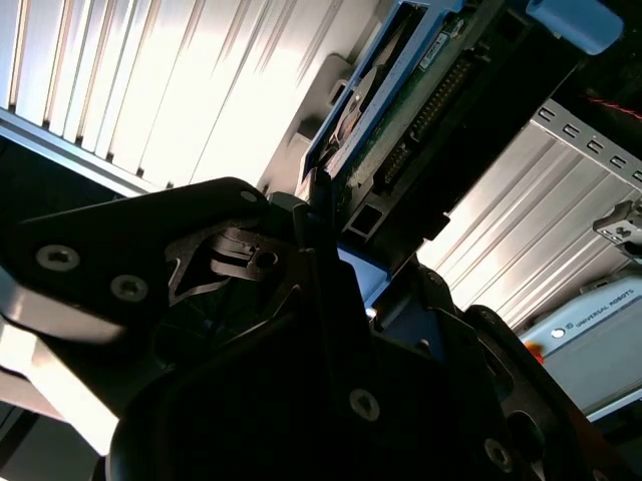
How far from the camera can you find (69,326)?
6.5 centimetres

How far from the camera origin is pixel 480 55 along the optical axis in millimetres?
102

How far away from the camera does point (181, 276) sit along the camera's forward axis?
96mm

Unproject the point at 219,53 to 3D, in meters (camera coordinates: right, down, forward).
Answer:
(-0.106, -0.196, 0.417)

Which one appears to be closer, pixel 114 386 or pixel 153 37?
pixel 114 386

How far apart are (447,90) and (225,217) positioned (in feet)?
0.226

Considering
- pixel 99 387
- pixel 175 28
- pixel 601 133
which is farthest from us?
pixel 175 28

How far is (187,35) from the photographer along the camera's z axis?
41.0 centimetres

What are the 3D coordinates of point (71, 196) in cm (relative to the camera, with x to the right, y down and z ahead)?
(-92.5, -15.5, 146.7)

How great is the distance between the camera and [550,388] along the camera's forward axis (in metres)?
0.104

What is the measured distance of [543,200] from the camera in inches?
18.94

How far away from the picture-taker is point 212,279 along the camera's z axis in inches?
4.20

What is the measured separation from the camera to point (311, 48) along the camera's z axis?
1.341 ft

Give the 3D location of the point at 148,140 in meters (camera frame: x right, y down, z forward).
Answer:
(-0.205, -0.118, 0.475)

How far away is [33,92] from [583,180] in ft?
2.130

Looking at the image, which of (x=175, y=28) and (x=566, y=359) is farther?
(x=566, y=359)

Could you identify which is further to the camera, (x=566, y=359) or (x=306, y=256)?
(x=566, y=359)

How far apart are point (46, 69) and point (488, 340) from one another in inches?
20.71

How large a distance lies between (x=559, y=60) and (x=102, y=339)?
11.9 centimetres

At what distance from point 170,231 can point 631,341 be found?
670 mm

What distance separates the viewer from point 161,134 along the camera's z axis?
470 mm

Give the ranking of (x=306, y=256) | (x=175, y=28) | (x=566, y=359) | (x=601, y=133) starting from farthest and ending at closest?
(x=566, y=359) → (x=175, y=28) → (x=601, y=133) → (x=306, y=256)

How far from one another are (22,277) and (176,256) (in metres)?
0.030
